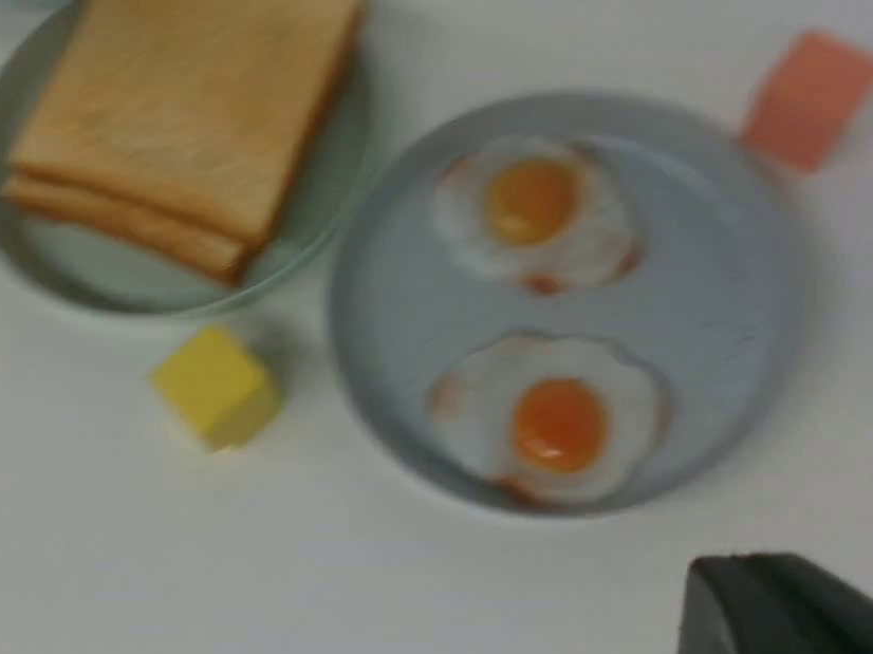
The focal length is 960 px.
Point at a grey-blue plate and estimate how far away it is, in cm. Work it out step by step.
Position in the image: (703, 310)
Edge pixels: (330, 293), (802, 313)
Size in the image = √((802 − 330)² + (313 − 293)²) = 472 px
True size ≈ 18.7 cm
Depth = focal length × true size / size in the image = 960 × 18.7 / 472 = 38.0 cm
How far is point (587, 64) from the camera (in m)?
0.442
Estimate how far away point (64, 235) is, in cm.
44.3
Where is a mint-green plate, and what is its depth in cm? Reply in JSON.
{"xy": [101, 273], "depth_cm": 43.4}
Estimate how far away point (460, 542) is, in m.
0.372
